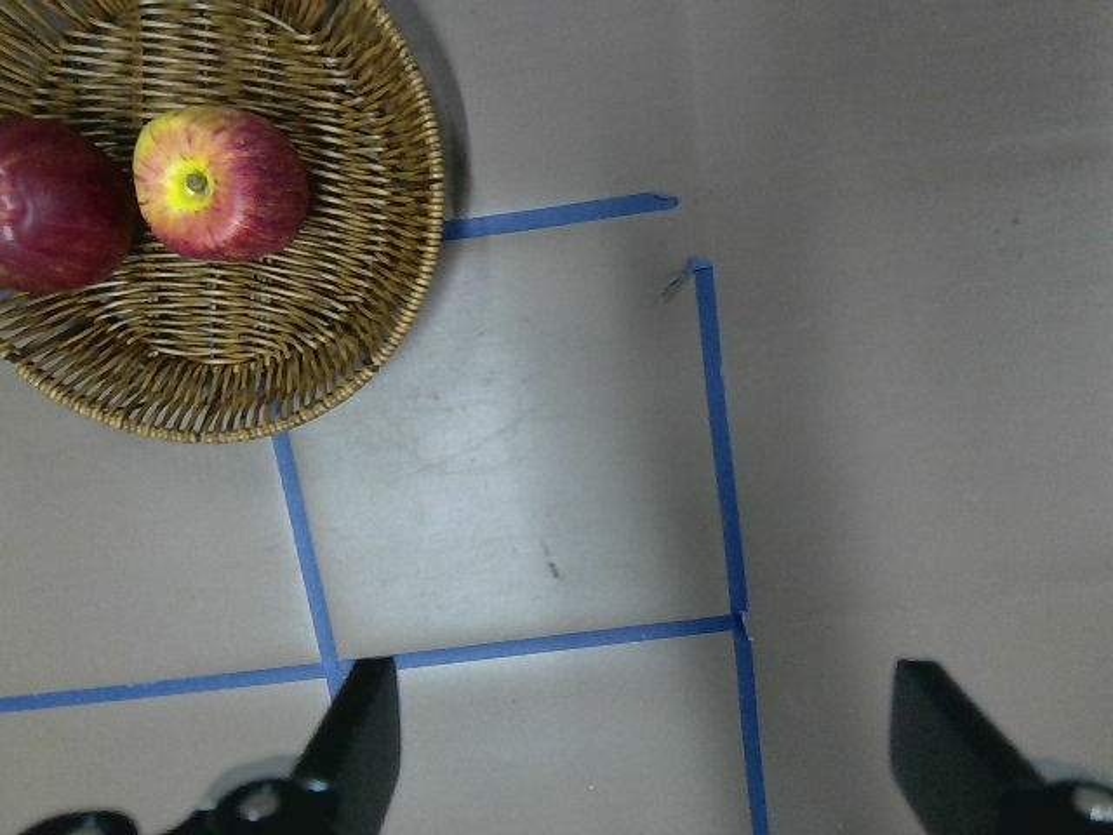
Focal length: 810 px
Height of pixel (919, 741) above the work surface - 315 millimeters.
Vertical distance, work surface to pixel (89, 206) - 56 millimeters.
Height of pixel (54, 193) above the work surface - 68 millimeters.
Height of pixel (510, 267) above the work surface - 0 millimeters.
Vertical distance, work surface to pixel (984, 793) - 336 millimeters.
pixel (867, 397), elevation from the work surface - 0 millimeters.
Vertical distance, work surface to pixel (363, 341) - 24 millimeters.
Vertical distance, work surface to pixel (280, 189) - 55 millimeters.
